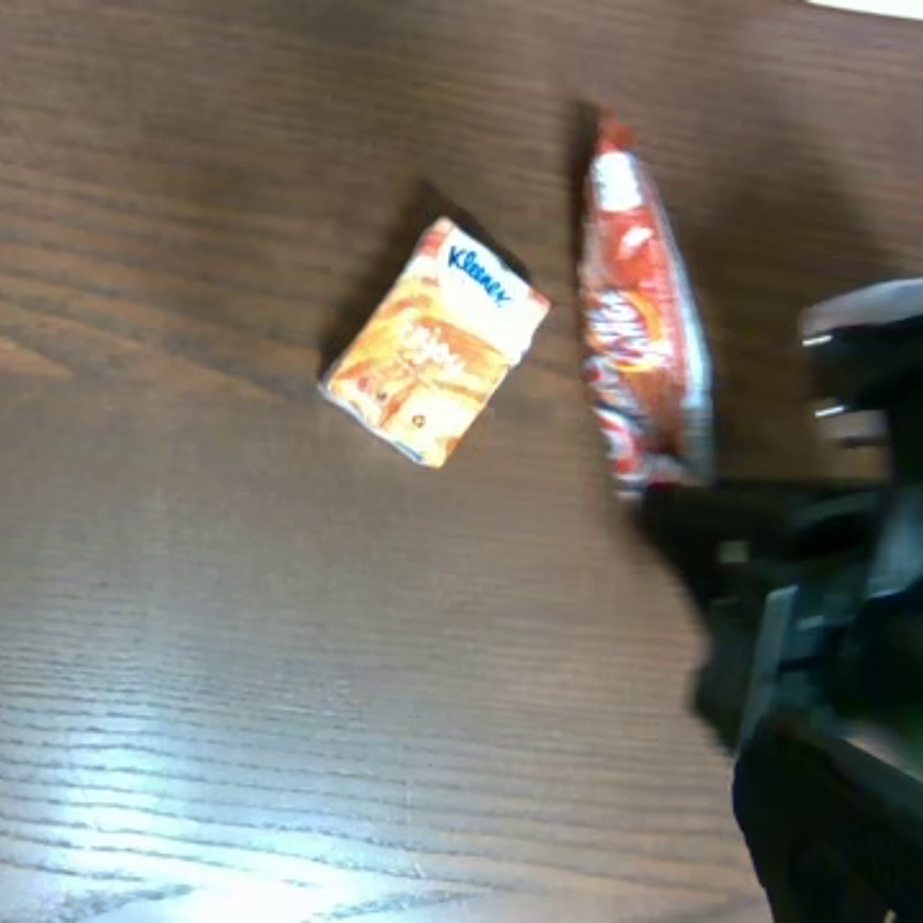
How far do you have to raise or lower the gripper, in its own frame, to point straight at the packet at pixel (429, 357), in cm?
Down: 2 cm.
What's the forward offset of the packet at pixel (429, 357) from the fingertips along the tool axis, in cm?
20 cm.
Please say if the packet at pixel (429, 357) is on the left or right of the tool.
Right.
